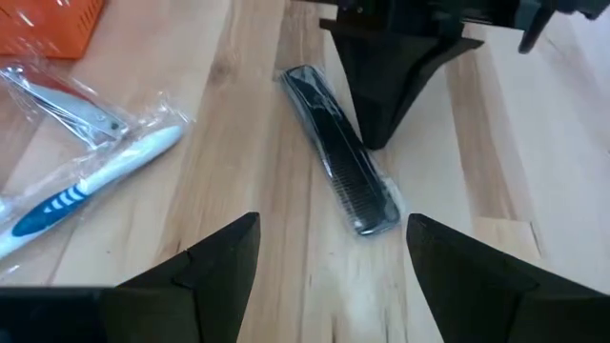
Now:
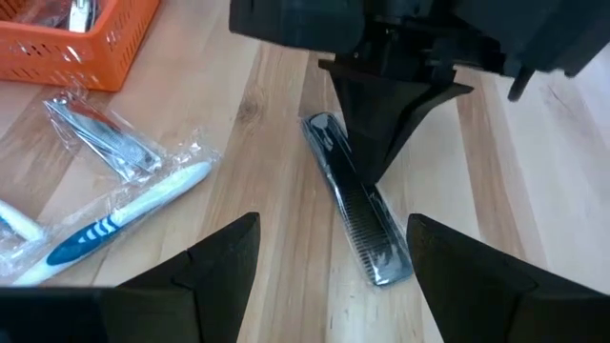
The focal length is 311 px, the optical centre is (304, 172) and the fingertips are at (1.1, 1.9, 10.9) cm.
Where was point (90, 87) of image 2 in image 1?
[48, 54]
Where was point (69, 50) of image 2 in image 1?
[20, 15]
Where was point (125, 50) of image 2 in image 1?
[82, 13]
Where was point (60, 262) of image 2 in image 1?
[27, 233]
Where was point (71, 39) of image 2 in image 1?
[18, 3]
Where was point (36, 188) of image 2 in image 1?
out of view
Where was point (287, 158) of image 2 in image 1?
[262, 118]
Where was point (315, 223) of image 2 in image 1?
[292, 182]
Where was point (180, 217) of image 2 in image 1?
[151, 183]
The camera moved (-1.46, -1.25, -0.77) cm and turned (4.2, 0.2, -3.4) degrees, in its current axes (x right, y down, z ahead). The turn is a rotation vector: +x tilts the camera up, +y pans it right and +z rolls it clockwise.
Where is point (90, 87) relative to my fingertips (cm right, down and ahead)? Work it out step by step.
In image 1: (48, 54)
Lens distortion: small
Without the rotation = (48, 54) rotated by (-4.2, -0.2, 3.4) degrees = (60, 65)
Shift in x = 60 - 90 = -30 px
Pixels from centre = 60 - 304 = -244 px
Depth = (focal length × move right - pixels from centre × move ahead) / shift = (311 × (-1.46) - (-244) × (-0.77)) / (-30) = (-454.06 - 187.88) / (-30) = -641.94 / (-30) = 21.4 cm
Right of the camera ≈ -15.0 cm
Down from the camera ≈ -5.9 cm
Offset = (right, down, depth) - fingertips = (-15.0, -5.9, 21.4) - (1.1, 1.9, 10.9) = (-16.1, -7.8, 10.5) cm
If I closed now, would that point be between the fingertips? no
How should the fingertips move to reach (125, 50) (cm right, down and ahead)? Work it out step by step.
In image 1: (82, 13)
Lens distortion: small
Without the rotation = (82, 13) rotated by (-4.2, -0.2, 3.4) degrees = (97, 28)
Shift in x = 97 - 125 = -28 px
Pixels from centre = 97 - 304 = -207 px
Depth = (focal length × move right - pixels from centre × move ahead) / shift = (311 × (-1.46) - (-207) × (-0.77)) / (-28) = (-454.06 - 159.39) / (-28) = -613.45 / (-28) = 21.9 cm
Right of the camera ≈ -12.8 cm
Down from the camera ≈ -8.7 cm
Offset = (right, down, depth) - fingertips = (-12.8, -8.7, 21.9) - (1.1, 1.9, 10.9) = (-13.9, -10.6, 11.0) cm
If I closed now, would that point be between the fingertips? no
